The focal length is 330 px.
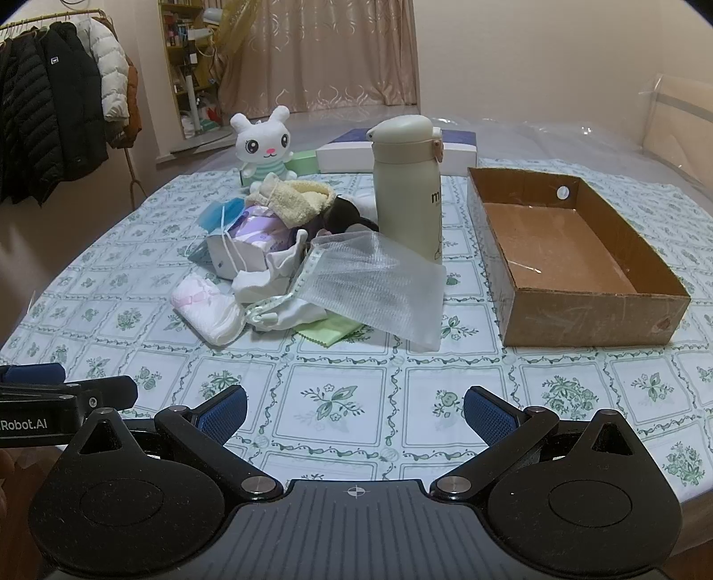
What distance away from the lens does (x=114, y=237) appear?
600 mm

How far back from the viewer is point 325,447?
0.760 ft

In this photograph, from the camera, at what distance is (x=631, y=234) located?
313mm

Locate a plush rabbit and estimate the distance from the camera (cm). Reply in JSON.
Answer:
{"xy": [263, 143], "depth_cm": 59.9}

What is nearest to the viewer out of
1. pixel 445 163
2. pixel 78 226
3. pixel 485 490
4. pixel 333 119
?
pixel 485 490

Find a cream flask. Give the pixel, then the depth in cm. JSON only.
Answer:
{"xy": [408, 188], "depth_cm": 28.9}

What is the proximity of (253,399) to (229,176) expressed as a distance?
72.3 cm

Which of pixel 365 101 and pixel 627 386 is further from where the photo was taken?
pixel 365 101

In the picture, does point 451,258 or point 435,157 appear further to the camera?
point 451,258

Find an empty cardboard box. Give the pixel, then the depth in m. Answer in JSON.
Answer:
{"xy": [575, 250], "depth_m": 0.389}

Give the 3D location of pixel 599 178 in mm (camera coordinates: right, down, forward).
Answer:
(603, -319, 613)

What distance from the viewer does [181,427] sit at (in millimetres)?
75

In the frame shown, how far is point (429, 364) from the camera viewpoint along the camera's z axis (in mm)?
278

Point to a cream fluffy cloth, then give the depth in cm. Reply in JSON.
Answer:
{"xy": [292, 201], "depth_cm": 36.4}

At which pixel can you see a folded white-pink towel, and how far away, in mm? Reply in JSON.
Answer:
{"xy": [205, 308], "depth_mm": 338}

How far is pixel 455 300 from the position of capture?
339 millimetres

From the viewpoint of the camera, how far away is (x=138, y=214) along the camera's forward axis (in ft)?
2.246

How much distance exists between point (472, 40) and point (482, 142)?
67.6cm

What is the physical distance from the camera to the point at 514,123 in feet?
3.768

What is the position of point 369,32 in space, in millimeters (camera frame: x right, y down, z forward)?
(98, -1725, 1567)

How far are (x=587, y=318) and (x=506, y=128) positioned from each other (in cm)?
112.9

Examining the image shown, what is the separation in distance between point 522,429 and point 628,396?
245 millimetres

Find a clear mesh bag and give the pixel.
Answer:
(374,286)
